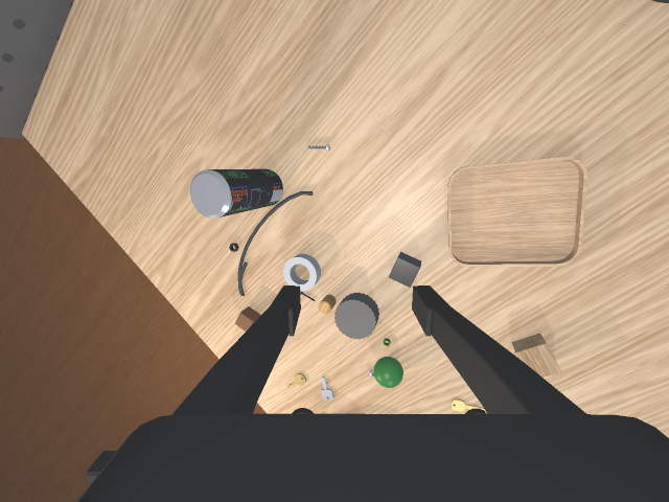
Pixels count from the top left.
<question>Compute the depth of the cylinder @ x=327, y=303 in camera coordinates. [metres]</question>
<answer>0.453 metres from the camera.</answer>
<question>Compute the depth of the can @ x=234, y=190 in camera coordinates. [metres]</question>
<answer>0.347 metres from the camera.</answer>
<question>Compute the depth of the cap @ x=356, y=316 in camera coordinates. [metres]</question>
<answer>0.445 metres from the camera.</answer>
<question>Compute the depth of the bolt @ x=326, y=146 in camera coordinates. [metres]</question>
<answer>0.420 metres from the camera.</answer>
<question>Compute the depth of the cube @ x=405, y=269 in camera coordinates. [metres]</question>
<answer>0.405 metres from the camera.</answer>
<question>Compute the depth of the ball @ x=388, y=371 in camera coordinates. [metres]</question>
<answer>0.439 metres from the camera.</answer>
